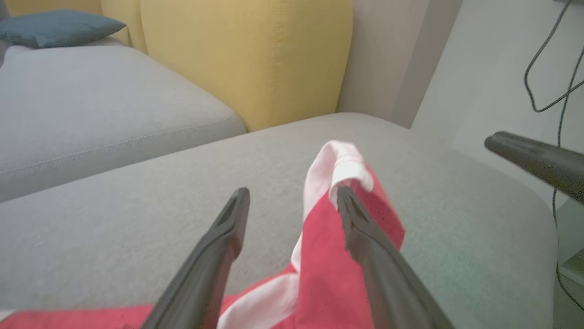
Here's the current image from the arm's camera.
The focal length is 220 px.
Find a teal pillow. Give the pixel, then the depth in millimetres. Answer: (54, 27), 1007 mm
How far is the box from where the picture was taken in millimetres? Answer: No box in view
